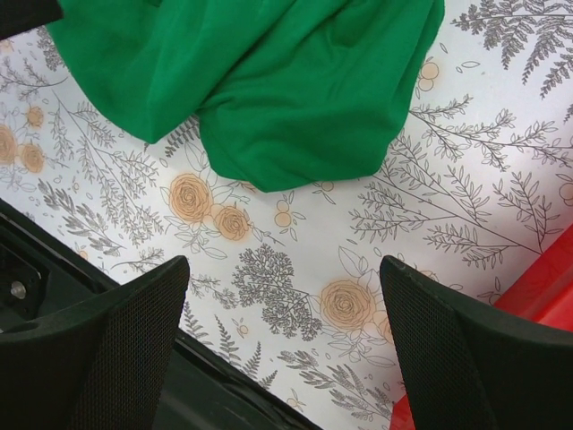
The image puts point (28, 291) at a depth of 36 cm.
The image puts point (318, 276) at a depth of 26 cm.
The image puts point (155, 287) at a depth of 11 cm.
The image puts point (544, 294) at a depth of 17 cm.
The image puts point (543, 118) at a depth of 19 cm.
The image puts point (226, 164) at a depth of 22 cm.
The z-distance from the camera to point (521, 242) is 21 cm.
